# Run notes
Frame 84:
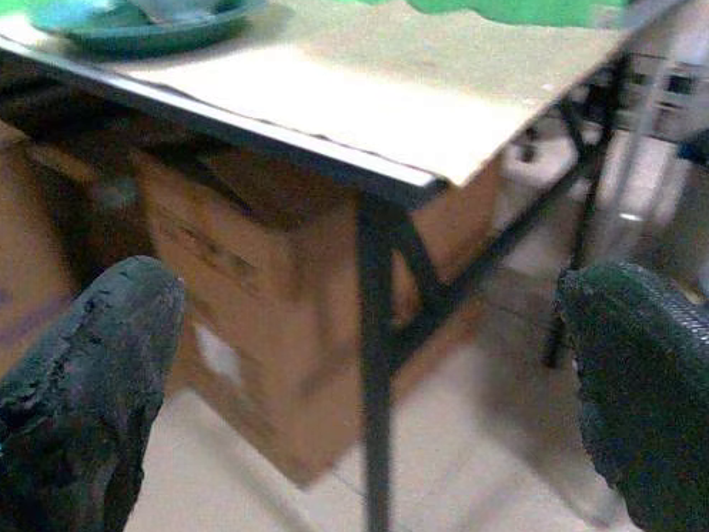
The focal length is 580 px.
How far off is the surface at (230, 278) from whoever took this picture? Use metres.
About 0.731 m

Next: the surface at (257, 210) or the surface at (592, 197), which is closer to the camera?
The surface at (257, 210)

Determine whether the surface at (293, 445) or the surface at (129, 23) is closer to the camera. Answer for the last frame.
The surface at (129, 23)

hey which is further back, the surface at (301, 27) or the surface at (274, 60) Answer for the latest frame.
The surface at (301, 27)

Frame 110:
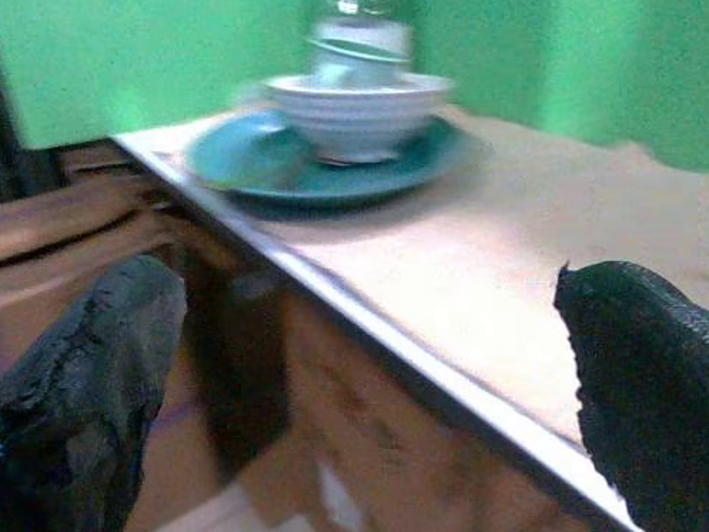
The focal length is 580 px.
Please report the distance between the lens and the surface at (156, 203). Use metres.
About 0.874 m

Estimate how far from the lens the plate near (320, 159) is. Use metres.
About 0.477 m

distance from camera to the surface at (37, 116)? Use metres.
About 0.573 m

